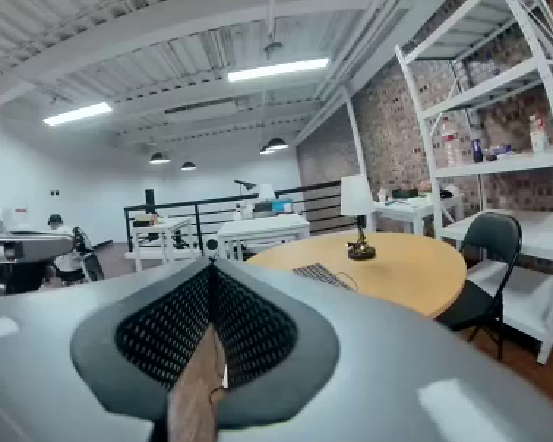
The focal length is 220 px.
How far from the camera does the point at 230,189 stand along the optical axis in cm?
539.9

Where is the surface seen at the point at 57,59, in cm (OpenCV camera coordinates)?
(-222.0, -154.2, 113.3)

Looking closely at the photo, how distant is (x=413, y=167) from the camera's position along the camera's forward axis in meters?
2.60

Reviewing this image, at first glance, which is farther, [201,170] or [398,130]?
[201,170]

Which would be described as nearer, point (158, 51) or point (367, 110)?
point (158, 51)

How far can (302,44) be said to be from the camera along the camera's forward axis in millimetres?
2513

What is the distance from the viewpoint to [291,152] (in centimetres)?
550.0

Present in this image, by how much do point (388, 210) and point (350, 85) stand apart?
8.130ft

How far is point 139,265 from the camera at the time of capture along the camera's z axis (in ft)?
8.79

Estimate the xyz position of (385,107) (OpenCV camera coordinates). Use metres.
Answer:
(1.559, -1.411, 2.736)

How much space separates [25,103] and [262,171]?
17.112 ft

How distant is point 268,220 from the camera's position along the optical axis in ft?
7.79

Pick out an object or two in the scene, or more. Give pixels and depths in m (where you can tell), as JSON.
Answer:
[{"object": "keyboard", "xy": [318, 277]}, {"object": "table", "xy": [401, 277], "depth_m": 0.849}]

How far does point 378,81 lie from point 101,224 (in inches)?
238.79

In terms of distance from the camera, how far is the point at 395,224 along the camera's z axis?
3.27 meters

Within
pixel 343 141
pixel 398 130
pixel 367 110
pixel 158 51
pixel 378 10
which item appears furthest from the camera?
pixel 343 141

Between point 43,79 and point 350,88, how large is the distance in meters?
4.55

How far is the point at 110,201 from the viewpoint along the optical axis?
14.603 feet
